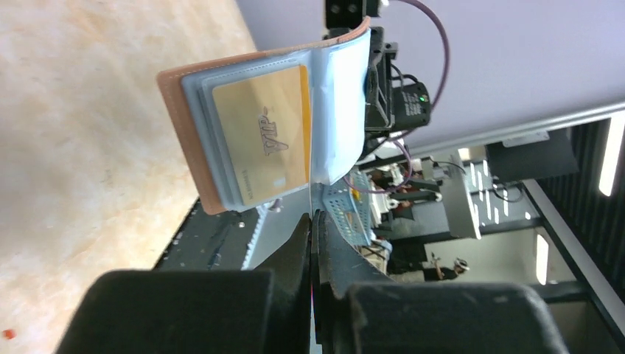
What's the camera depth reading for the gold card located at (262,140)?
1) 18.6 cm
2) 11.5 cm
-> 1
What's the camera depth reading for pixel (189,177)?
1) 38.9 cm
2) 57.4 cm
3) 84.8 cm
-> 1
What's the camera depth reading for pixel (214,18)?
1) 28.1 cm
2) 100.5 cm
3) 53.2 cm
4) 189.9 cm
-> 3
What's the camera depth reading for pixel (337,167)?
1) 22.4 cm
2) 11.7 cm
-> 1
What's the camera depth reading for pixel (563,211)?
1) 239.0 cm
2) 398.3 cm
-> 2
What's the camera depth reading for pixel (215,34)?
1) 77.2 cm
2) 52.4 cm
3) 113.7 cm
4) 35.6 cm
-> 2
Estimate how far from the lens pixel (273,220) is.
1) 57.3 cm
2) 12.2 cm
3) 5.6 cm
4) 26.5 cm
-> 1
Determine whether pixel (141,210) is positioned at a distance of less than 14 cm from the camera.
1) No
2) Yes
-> 1
